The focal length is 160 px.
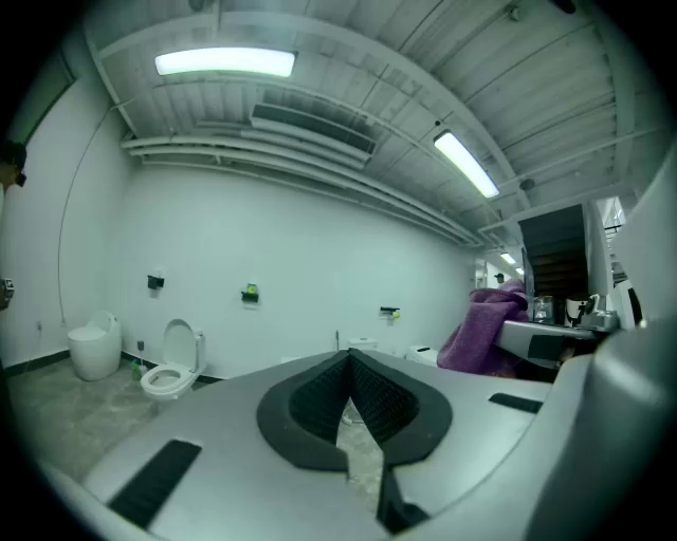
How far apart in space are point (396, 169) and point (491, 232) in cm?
259.1

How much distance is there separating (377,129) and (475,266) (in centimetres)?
398.6

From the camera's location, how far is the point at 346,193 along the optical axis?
2.14 meters

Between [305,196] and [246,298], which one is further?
[305,196]

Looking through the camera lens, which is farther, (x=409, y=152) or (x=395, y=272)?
(x=395, y=272)

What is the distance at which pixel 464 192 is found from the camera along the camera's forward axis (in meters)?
2.04

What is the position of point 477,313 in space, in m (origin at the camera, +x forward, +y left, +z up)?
(0.130, -0.134, -0.043)

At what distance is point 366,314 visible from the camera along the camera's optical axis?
214.7 cm

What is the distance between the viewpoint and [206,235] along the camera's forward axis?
1.47 metres

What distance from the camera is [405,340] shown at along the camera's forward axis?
238.4 centimetres

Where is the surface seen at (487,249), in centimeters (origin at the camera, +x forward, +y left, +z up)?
(355.7, -397.9, 56.8)

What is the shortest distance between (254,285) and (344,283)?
107.4 centimetres

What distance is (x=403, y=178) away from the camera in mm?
2070

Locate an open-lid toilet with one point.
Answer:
(170, 370)

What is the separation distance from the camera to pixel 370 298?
7.190ft

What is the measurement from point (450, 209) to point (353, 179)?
6.320 ft

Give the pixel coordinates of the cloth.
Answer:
[485,328]

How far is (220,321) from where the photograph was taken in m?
1.46

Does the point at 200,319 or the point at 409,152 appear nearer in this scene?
the point at 200,319
